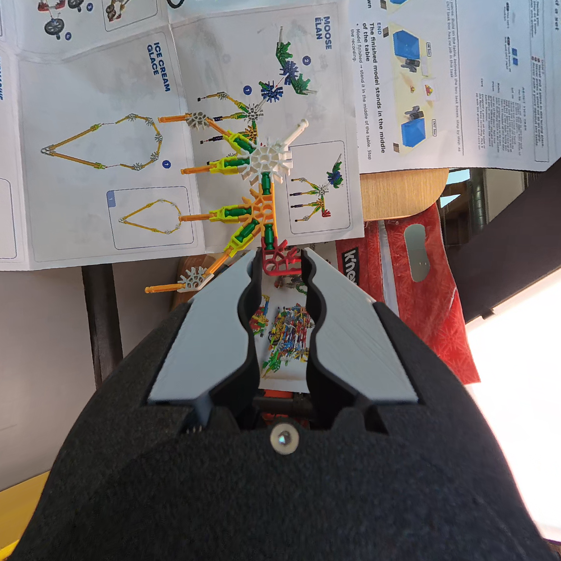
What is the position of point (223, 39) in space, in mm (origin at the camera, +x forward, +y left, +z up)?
(202, 46, 196)

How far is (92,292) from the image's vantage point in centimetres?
26.6

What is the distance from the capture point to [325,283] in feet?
0.347

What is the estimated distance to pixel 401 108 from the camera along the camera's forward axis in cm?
23.6

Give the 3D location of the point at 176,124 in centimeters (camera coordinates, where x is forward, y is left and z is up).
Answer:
(21.6, 9.0, 13.5)

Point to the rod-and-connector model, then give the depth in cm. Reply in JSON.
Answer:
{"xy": [260, 180], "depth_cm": 16.1}

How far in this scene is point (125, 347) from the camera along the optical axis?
296mm

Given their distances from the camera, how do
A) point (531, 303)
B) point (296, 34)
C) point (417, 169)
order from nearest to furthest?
point (296, 34) < point (417, 169) < point (531, 303)

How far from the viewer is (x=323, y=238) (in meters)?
0.219

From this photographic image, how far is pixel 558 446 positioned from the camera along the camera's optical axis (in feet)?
0.732

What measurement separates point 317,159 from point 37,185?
241 millimetres

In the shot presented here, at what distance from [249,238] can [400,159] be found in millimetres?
183

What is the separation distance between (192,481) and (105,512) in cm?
1.4

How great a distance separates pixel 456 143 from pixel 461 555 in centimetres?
31.5

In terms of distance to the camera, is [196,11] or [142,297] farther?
[142,297]

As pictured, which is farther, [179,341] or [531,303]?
[531,303]

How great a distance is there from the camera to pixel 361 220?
21.5cm

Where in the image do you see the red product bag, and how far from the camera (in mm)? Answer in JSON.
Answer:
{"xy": [421, 270], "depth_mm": 227}

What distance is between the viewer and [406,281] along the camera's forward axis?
23.1 centimetres
